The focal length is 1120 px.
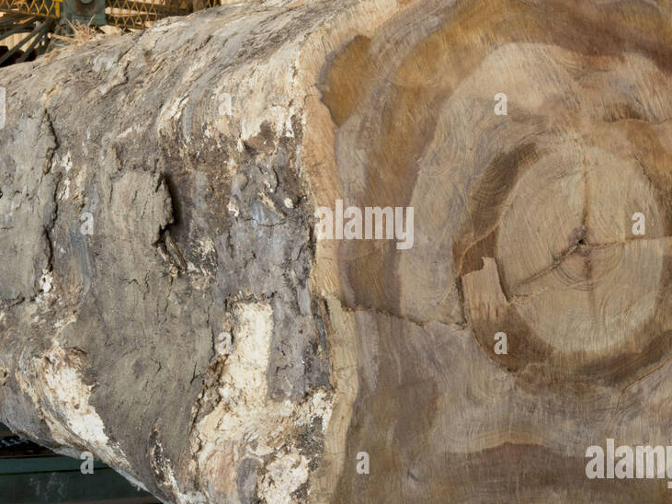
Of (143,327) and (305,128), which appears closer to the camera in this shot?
(305,128)

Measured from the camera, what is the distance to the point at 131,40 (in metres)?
2.48

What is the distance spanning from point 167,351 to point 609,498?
2.71 ft

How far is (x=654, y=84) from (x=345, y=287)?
0.72 m

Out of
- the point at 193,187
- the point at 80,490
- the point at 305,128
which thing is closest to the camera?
the point at 305,128

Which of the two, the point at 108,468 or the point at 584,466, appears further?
the point at 108,468

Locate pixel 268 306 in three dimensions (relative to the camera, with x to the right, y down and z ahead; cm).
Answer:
(-10, 9, 175)

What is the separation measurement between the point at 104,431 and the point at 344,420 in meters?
0.68

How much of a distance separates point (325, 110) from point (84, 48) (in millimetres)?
1327

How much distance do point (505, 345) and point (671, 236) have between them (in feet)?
1.30

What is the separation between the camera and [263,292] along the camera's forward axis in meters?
1.75

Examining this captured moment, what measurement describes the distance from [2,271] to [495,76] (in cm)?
128

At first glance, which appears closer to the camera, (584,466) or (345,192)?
(345,192)

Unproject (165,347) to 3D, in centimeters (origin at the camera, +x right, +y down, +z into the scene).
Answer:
(-31, 17, 205)

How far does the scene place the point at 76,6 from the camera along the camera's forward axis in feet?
17.1

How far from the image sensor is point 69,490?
3.09 meters

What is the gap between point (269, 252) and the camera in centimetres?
172

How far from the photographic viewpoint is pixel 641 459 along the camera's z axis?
1.96 m

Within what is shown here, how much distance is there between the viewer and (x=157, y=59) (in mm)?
2232

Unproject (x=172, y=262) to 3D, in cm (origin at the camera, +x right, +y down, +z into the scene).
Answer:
(-29, 2, 200)

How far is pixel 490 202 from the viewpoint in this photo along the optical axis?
1757 mm

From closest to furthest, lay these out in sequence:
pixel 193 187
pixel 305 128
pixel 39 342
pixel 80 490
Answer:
1. pixel 305 128
2. pixel 193 187
3. pixel 39 342
4. pixel 80 490

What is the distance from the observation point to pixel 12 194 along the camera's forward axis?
2507 millimetres
